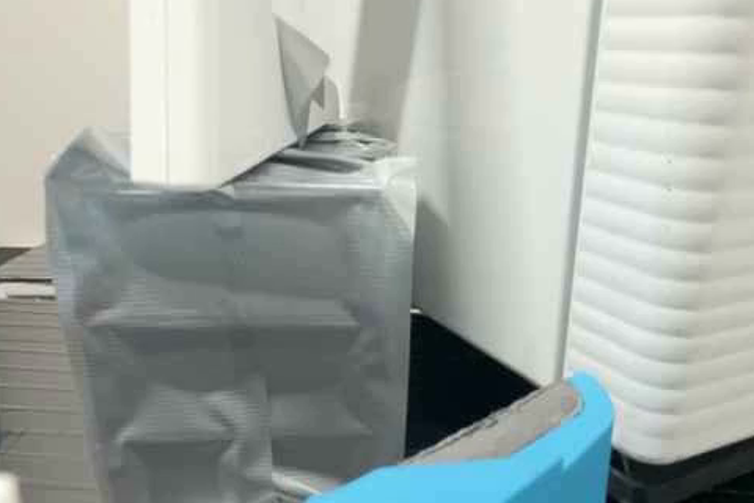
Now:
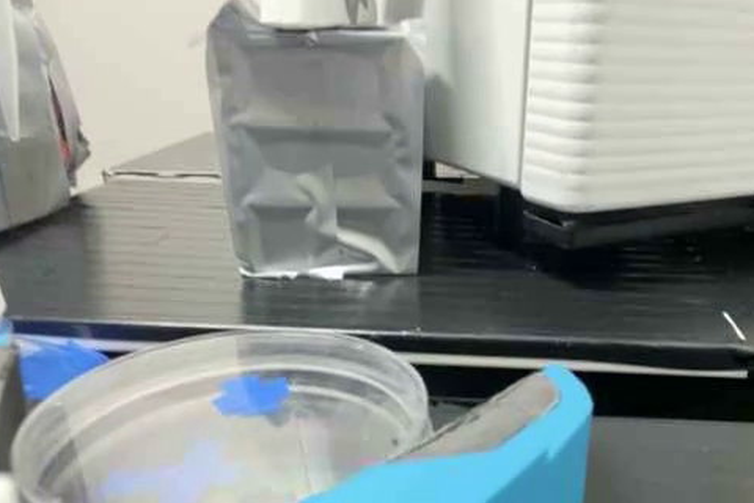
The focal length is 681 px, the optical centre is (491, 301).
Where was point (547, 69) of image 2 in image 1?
[615, 246]
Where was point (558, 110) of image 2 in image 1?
[634, 313]
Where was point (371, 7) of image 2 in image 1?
[330, 100]
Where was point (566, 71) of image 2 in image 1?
[650, 256]
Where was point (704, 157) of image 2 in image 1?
out of view
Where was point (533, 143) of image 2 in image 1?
[586, 349]
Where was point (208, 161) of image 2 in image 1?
hidden
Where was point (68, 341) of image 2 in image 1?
out of view
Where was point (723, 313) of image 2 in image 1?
out of view
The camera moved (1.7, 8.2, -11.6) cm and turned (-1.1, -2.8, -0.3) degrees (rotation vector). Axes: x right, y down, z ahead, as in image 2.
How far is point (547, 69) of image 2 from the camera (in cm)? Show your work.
Same point in image 1: (615, 246)
Lens distortion: small
Corrected for the turn = (615, 246) rotated by (1.1, 2.8, 0.3) degrees = (650, 233)
Shift in y = 233 - 69 = 164 px
Pixels from centre = 233 - 301 = -68 px
Depth = (focal length * move down - pixels from centre * move ahead) / shift = (681 * 8.2 - (-68) * (-11.6)) / 164 = (5584.2 - 788.8) / 164 = 4795.4 / 164 = 29.2 cm
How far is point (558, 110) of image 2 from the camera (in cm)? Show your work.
Same point in image 1: (634, 313)
Lens distortion: small
Corrected for the turn = (634, 313) rotated by (1.1, 2.8, 0.3) degrees = (669, 301)
Shift in y = 301 - 110 = 191 px
Pixels from centre = 301 - 301 = 0 px
Depth = (focal length * move down - pixels from centre * move ahead) / shift = (681 * 8.2 - 0 * (-11.6)) / 191 = (5584.2 - 0) / 191 = 5584.2 / 191 = 29.2 cm
